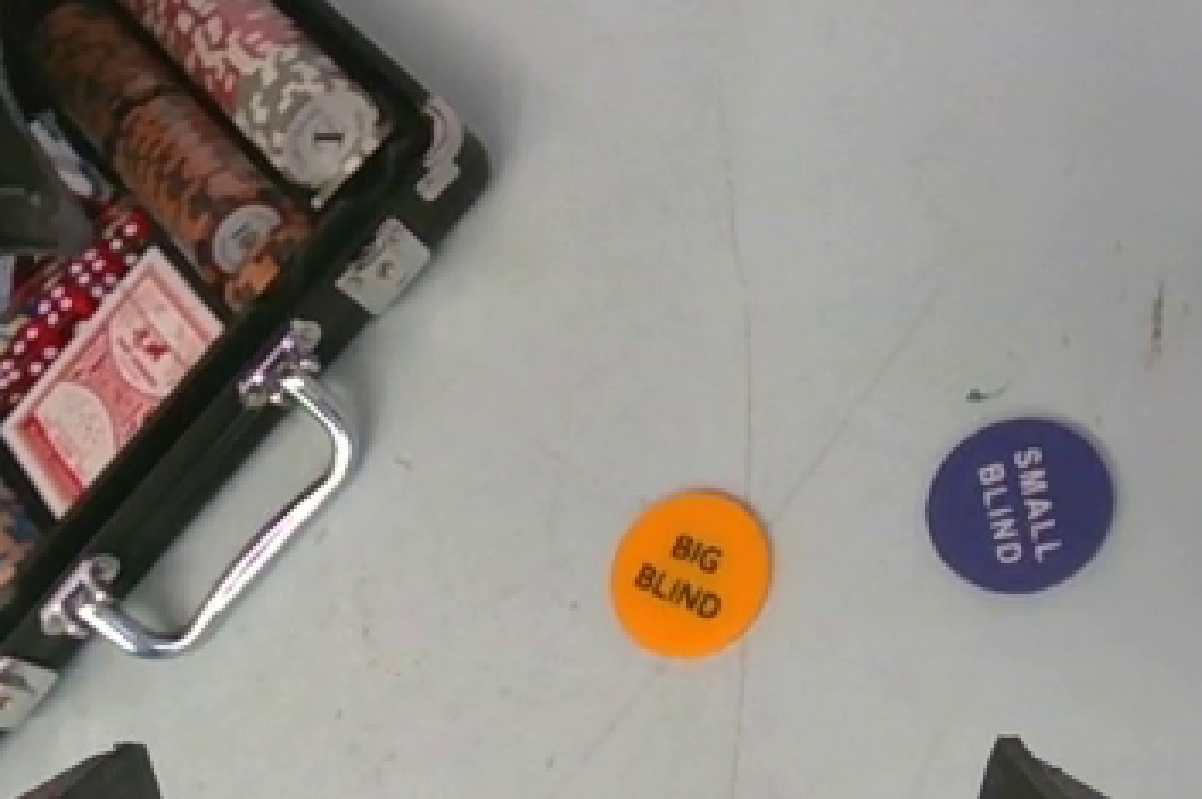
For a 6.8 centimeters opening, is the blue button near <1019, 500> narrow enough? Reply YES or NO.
YES
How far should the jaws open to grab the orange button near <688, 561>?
Something like 4.6 centimeters.
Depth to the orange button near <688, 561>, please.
I'd estimate 42.5 centimeters.
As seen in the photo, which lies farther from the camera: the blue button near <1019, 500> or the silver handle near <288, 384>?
I think the silver handle.
